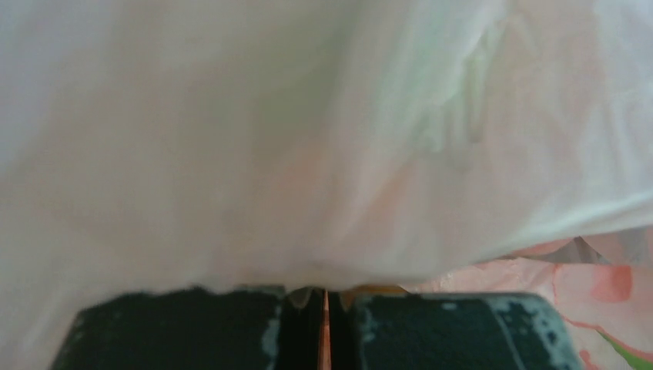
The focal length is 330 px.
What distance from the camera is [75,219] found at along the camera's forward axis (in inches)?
6.92

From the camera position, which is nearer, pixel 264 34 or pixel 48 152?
pixel 48 152

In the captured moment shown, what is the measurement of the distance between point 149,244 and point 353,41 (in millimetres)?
168

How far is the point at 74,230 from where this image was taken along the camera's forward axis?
0.175m

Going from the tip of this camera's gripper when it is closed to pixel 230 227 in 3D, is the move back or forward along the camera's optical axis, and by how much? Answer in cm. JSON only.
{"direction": "forward", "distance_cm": 4.3}

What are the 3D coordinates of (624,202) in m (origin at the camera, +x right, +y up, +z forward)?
(0.189, -0.010, 0.214)

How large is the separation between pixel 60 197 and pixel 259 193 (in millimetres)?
103

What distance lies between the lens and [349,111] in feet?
0.662

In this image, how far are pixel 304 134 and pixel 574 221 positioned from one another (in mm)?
178

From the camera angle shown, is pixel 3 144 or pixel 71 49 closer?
pixel 3 144

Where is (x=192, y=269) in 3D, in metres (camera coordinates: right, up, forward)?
(-0.078, -0.046, 0.186)

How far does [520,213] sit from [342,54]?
14.7 cm

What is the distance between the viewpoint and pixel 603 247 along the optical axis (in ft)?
0.744

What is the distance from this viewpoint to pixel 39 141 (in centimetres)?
17.4

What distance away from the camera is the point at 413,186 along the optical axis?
20.0cm

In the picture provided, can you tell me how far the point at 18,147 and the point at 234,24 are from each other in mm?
133

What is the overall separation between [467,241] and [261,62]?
166 mm

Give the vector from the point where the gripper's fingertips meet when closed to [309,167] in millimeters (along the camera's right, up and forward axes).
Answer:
(-11, 30, 52)

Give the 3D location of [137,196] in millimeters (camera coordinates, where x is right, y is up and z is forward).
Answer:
(-108, -5, 184)

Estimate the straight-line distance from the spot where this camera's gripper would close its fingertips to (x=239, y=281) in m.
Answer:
0.073

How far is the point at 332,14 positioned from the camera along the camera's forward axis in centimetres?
20.8

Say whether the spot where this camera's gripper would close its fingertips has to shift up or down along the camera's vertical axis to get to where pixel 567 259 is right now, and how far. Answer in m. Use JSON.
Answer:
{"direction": "down", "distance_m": 0.032}

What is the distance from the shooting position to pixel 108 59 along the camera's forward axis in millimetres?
193

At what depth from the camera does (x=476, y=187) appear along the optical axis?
0.660 ft
